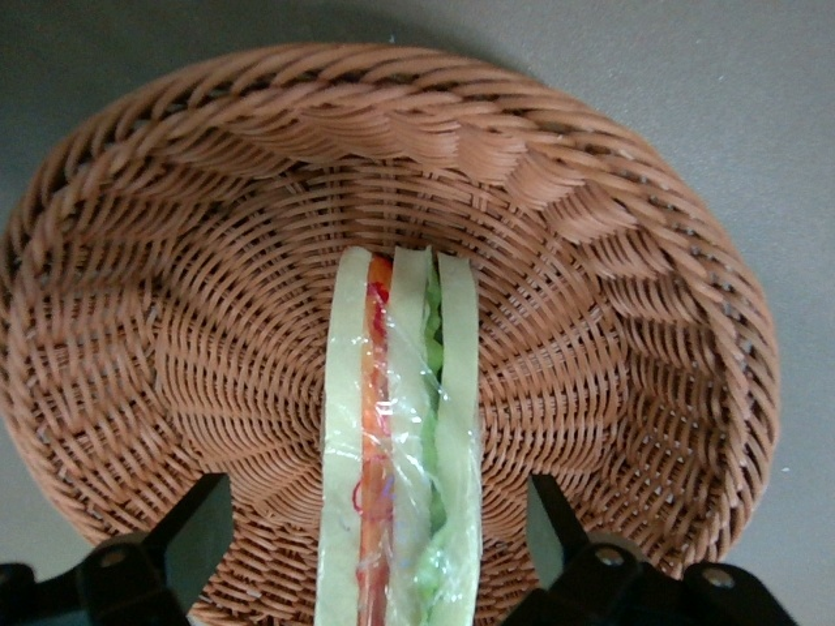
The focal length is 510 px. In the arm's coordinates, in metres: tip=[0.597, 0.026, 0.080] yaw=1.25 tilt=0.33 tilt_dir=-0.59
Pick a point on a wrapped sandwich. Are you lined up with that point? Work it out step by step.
Wrapped sandwich: at (401, 444)
Going straight down, the gripper lands at: (383, 481)
Error right in the picture ≈ 0.006 m
Error up in the picture ≈ 0.014 m
Picture right, in the arm's axes = (cos(yaw), sin(yaw)) = (cos(1.25), sin(1.25)) = (0.315, 0.949)
Picture up, in the arm's axes = (-sin(yaw), cos(yaw)) = (-0.949, 0.315)
Move = error right · picture right + error up · picture up = 0.006 · (0.315, 0.949) + 0.014 · (-0.949, 0.315) = (-0.011, 0.010) m
New position = tip + move = (0.597, 0.026) + (-0.011, 0.010) = (0.586, 0.036) m
Distance to move = √((-0.011)² + 0.010²) = 0.015 m
Lined up (within 0.02 m)? 0.015 < 0.02, so yes
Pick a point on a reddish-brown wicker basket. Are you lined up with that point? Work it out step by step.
Reddish-brown wicker basket: at (197, 260)
Going straight down, the gripper lands at: (383, 481)
Error right in the picture ≈ -0.084 m
Error up in the picture ≈ 0.049 m
Picture right, in the arm's axes = (cos(yaw), sin(yaw)) = (cos(1.25), sin(1.25)) = (0.315, 0.949)
Picture up, in the arm's axes = (-sin(yaw), cos(yaw)) = (-0.949, 0.315)
Move = error right · picture right + error up · picture up = -0.084 · (0.315, 0.949) + 0.049 · (-0.949, 0.315) = (-0.073, -0.064) m
New position = tip + move = (0.597, 0.026) + (-0.073, -0.064) = (0.524, -0.038) m
Distance to move = √((-0.073)² + (-0.064)²) = 0.097 m
Lined up (within 0.02 m)? 0.097 ≥ 0.02, so no
